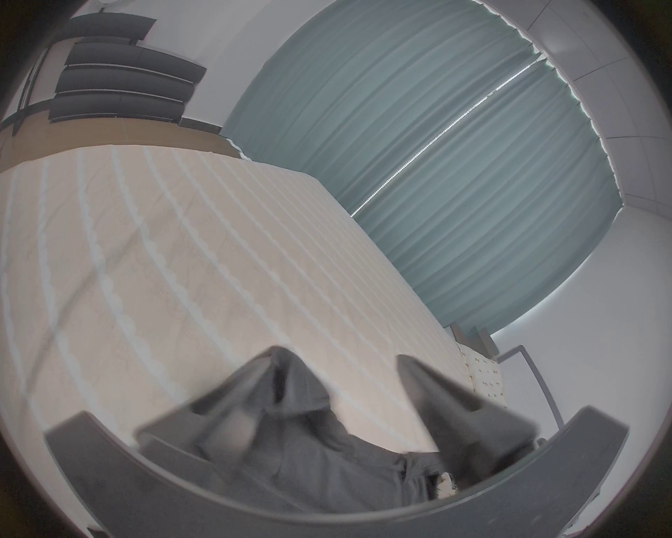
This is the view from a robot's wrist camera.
(1) I need the depth offset of the surface at <357, 130> relative to the surface at <347, 390>, please. Report lengths in millimeters.
Solution: The gap is 868 millimetres.
(2) Depth estimate for the surface at <439, 194>, please. Report lengths in millimeters.
Solution: Close to 1140 millimetres.
(3) Depth estimate for the surface at <471, 274>, please. Report lengths in millimeters.
Solution: It's roughly 1256 millimetres from the lens.
